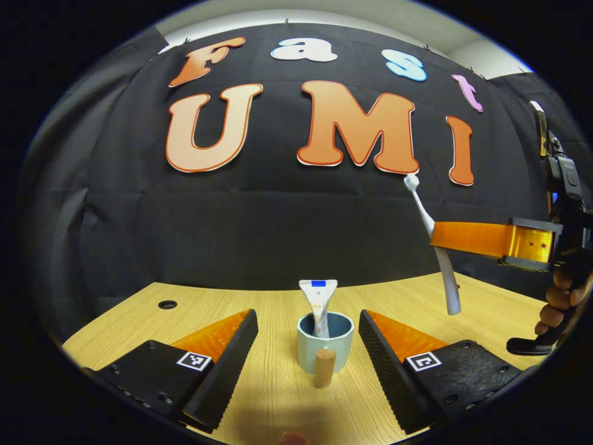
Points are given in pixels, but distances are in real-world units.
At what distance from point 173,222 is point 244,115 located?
427mm

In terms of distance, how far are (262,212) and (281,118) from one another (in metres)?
0.312

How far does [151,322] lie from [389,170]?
79.5 centimetres

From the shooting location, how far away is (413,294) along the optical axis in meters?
0.490

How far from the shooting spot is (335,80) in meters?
0.467

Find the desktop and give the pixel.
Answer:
(255,383)

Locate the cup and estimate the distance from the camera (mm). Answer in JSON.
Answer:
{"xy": [325, 341], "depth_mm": 208}

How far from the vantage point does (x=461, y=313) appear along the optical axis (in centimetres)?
32.1

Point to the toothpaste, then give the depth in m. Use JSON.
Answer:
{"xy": [319, 303], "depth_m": 0.239}

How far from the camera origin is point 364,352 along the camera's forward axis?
10.65 inches

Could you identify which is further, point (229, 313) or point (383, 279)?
point (383, 279)

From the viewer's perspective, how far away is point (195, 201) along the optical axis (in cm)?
52.9

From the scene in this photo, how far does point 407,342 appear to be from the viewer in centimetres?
8.0

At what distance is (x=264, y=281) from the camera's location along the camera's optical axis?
22.88 inches

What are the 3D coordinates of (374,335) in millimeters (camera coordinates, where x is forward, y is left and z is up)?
(99, -49, -81)

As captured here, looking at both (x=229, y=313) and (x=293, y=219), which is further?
(x=293, y=219)

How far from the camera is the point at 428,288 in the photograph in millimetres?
513

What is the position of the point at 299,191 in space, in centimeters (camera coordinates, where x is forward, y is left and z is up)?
(53.3, -0.9, 9.5)

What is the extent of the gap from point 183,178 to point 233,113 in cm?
26.5
